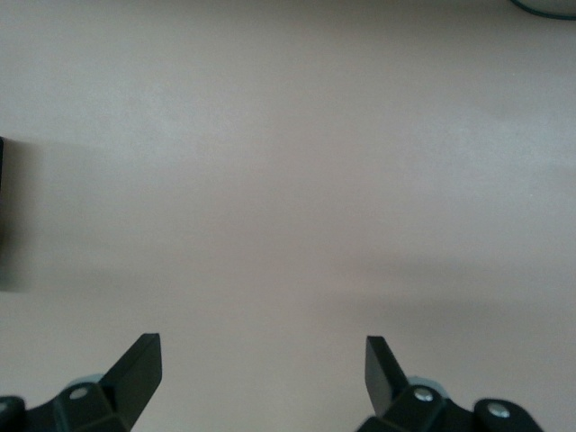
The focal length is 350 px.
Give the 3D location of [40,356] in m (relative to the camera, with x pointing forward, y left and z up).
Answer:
(0.593, 0.430, -0.240)

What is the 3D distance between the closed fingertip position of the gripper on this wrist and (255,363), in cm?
47.0

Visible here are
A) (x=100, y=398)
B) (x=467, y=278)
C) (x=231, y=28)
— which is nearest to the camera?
(x=100, y=398)

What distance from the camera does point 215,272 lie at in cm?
57.6

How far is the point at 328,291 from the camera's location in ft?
1.90

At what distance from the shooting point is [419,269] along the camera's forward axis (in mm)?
573

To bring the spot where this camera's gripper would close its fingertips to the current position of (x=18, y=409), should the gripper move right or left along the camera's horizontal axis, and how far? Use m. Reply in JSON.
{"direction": "left", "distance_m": 0.068}

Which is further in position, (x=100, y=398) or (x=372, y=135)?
(x=372, y=135)

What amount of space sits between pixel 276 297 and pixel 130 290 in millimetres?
246

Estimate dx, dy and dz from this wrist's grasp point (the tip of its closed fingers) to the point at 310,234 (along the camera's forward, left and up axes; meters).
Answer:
(0.405, -0.044, 0.032)

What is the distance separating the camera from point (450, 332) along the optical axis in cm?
58.3

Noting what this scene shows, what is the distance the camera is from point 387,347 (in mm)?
134

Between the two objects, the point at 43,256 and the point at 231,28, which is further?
the point at 43,256

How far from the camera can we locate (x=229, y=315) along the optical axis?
583 mm

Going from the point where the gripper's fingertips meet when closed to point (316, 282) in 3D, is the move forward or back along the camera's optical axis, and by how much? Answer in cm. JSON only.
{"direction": "forward", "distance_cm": 41.2}

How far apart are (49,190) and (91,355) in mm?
287

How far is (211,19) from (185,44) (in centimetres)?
5.5

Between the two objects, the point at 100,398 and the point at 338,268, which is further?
the point at 338,268

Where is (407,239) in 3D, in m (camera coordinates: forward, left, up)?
(0.568, -0.191, -0.037)

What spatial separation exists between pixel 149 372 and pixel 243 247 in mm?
433

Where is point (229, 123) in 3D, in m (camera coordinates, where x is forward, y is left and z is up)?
(0.551, 0.097, 0.148)

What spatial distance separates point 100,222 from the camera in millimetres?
569

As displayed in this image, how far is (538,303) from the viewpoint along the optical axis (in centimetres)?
57.7

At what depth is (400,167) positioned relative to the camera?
0.56 m

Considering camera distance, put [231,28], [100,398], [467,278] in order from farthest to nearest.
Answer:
[467,278], [231,28], [100,398]

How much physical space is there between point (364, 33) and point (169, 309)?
544mm

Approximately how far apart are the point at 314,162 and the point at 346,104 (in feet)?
0.34
